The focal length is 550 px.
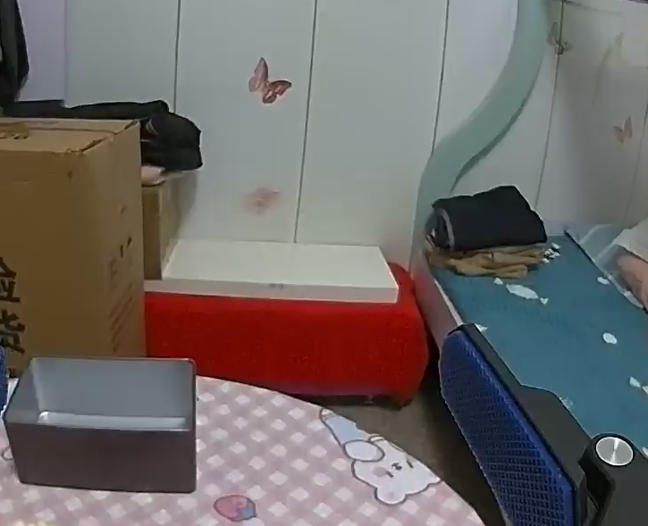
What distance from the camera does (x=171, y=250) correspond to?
1.586 m

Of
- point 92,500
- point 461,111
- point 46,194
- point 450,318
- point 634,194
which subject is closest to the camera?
point 92,500

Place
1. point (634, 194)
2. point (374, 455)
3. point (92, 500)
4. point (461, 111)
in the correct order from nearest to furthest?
1. point (92, 500)
2. point (374, 455)
3. point (461, 111)
4. point (634, 194)

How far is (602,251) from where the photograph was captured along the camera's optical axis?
1639mm

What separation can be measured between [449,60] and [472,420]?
1.651m

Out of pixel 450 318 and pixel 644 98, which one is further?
pixel 644 98

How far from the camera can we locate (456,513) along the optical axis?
1.339 feet

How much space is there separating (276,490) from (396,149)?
139.7cm

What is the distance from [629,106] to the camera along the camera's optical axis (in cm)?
166.6

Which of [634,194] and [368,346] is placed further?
[634,194]

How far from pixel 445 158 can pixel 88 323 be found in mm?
1157

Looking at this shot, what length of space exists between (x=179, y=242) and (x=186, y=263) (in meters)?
0.168

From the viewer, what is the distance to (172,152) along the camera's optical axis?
1400mm

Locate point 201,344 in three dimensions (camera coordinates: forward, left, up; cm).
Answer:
(146.9, 32.6, -22.5)

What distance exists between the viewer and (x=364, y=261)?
1.690 metres

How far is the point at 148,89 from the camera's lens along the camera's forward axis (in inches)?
60.76

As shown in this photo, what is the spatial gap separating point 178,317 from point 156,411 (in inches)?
38.82

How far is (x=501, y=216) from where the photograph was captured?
60.52 inches

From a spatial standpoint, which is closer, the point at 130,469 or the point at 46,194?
the point at 130,469

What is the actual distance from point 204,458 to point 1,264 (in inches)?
29.80

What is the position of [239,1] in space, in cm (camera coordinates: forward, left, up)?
(146.7, 22.7, 75.8)

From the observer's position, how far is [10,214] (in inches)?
35.95

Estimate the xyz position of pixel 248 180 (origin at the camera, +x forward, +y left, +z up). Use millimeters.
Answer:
(1687, 234, 254)
